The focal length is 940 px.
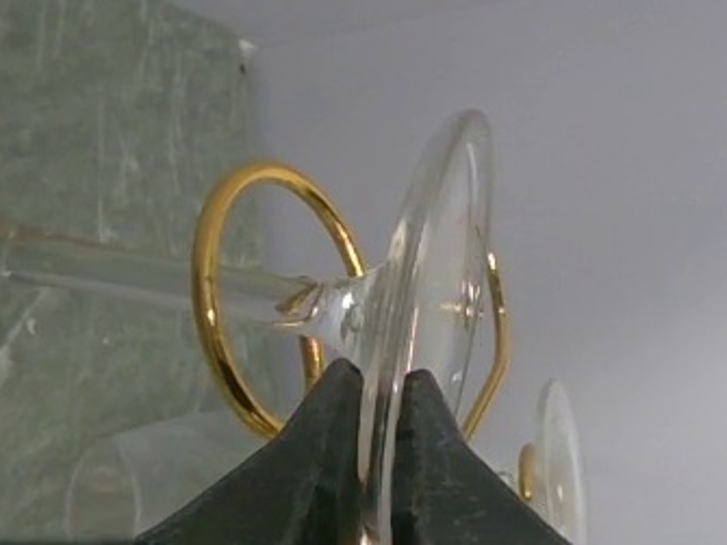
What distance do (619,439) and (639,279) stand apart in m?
0.15

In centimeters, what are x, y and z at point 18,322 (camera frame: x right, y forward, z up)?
(-20.7, 57.9, -3.0)

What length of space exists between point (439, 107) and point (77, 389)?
1.471 ft

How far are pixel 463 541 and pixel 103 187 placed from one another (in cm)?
63.4

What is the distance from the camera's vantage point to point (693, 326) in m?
0.83

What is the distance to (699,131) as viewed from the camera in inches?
32.47

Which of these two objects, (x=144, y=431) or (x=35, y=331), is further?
(x=144, y=431)

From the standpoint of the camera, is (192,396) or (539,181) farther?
(539,181)

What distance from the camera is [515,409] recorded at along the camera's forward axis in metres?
0.89

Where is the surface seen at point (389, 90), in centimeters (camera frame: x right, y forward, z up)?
(2.8, 91.9, 17.9)

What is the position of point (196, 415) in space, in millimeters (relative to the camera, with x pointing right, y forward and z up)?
(-132, 763, -114)

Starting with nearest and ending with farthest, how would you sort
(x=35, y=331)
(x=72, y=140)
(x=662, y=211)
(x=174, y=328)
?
(x=35, y=331) → (x=72, y=140) → (x=174, y=328) → (x=662, y=211)

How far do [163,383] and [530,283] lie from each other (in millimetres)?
355

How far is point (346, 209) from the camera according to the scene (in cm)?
93.7

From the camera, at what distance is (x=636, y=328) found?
2.783ft

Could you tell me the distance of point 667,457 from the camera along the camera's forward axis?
0.84 m

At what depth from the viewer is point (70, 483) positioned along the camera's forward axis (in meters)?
0.60

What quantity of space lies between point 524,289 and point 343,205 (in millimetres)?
199

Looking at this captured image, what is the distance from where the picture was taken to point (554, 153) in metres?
0.87

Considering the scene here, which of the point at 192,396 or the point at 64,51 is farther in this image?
the point at 192,396

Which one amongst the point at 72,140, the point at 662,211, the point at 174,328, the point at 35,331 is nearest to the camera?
the point at 35,331

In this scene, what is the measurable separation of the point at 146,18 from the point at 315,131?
236 millimetres

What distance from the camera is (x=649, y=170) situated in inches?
33.08
